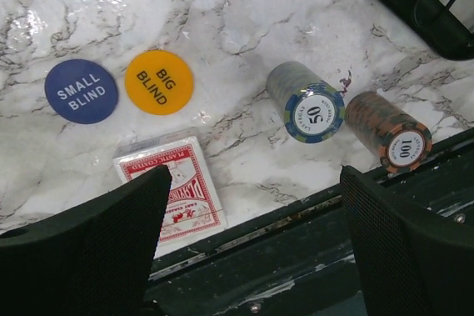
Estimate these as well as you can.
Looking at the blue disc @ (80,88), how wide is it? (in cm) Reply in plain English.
The blue disc @ (80,88): about 4.9 cm.
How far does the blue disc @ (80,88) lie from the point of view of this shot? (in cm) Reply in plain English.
I'd say 23.1 cm.
